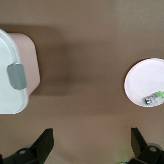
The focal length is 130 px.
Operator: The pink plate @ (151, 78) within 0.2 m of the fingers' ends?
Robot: no
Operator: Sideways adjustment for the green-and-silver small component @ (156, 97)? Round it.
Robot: 0.21 m to the right
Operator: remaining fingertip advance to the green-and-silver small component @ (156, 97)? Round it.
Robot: 0.30 m
